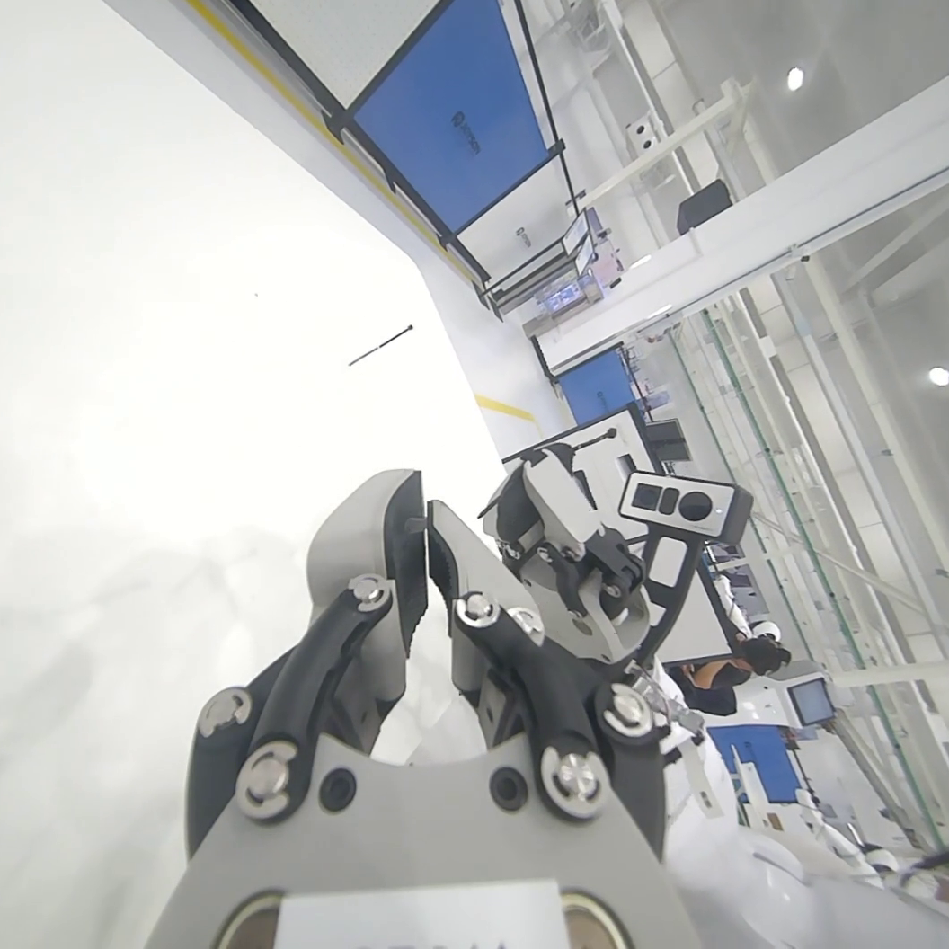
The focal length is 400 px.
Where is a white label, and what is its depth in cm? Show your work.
Location: (484, 914)
Opposite edges: (279, 914), (562, 914)
Span in pixels = 562 - 279 = 283 px
Real span ≈ 3.3 cm
Depth = focal length · real span / span in pixels = 400 · 3.3 / 283 = 4.7 cm
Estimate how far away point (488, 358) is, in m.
2.568
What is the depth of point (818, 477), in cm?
349.3
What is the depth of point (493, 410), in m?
2.289
